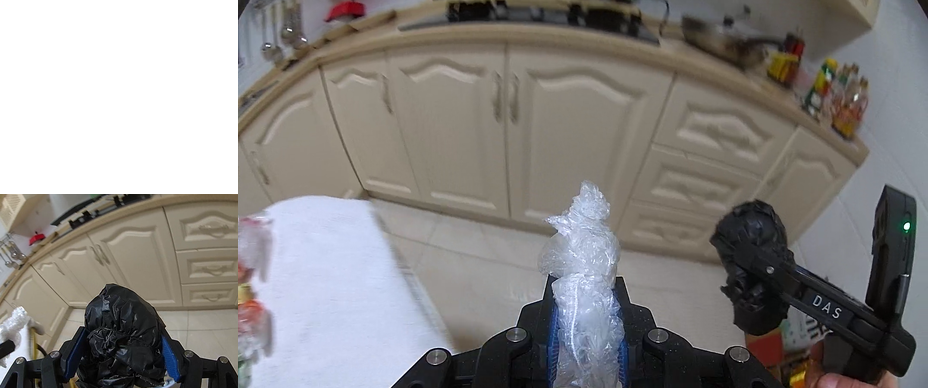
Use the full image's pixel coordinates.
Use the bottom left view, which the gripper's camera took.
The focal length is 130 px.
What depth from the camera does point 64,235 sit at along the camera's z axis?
698 millimetres

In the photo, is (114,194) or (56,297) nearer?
(114,194)

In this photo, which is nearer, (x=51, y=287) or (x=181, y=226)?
(x=181, y=226)

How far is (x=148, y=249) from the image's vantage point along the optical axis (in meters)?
0.591

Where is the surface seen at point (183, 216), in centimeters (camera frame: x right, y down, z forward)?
(25.4, -29.8, 40.2)

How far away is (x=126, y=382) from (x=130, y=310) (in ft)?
0.200

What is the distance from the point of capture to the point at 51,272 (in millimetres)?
999

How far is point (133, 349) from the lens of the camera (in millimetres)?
94

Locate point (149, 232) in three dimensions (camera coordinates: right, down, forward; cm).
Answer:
(13.2, -25.9, 51.6)

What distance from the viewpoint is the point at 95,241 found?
0.644m

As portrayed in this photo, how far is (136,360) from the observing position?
3.40 inches

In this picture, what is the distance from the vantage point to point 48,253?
0.820m

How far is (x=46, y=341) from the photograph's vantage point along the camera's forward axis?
110.2 cm

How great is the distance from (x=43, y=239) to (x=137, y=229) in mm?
1463

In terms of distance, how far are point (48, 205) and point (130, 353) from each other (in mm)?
1604

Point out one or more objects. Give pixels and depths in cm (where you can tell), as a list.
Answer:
- tiled floor (206,324): 72.4 cm
- clear wrap (11,324)
- crumpled black plastic bag (121,345): 9.7 cm

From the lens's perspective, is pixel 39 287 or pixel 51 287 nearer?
pixel 39 287

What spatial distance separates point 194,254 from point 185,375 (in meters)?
0.598
